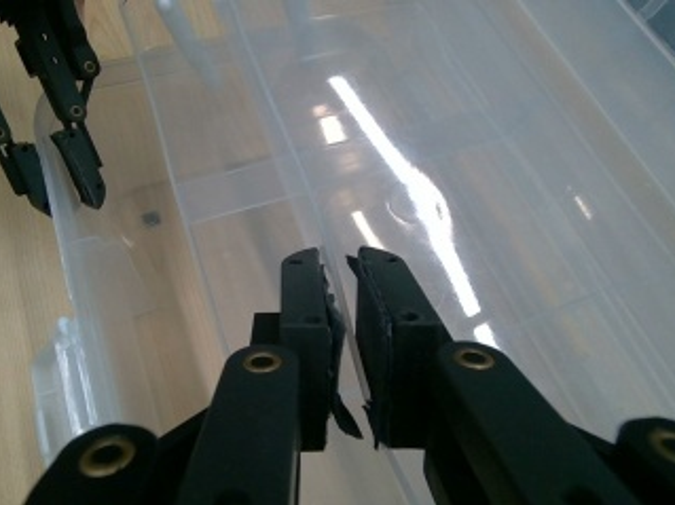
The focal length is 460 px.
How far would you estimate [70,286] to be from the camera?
0.588ft

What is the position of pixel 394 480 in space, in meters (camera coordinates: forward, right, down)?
(0.265, 0.032, 0.131)

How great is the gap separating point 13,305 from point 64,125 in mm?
128

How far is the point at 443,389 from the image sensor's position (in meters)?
0.068

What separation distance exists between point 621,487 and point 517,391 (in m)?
0.016

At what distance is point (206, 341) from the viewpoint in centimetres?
28.0

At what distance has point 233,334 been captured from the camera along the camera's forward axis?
282mm

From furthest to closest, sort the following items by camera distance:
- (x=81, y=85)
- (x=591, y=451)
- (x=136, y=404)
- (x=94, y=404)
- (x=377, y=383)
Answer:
1. (x=136, y=404)
2. (x=81, y=85)
3. (x=94, y=404)
4. (x=377, y=383)
5. (x=591, y=451)

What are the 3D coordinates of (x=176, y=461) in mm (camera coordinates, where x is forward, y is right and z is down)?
(60, -22, 28)

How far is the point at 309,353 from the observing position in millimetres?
77

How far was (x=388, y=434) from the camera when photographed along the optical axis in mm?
80

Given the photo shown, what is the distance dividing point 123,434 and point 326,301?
0.042 m

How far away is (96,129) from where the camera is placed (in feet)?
1.090

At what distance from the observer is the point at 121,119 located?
0.340 meters

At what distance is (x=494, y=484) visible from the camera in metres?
0.053

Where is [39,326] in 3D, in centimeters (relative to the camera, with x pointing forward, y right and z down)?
(26.5, -18.2, 4.5)

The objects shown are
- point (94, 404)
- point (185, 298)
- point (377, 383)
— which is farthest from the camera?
point (185, 298)

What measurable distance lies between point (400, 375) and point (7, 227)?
31.4cm

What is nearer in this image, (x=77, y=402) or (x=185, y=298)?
(x=77, y=402)

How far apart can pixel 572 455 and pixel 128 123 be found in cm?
36.3

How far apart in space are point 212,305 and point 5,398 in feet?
0.417

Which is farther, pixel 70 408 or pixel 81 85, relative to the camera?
pixel 81 85

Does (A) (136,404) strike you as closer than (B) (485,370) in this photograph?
No
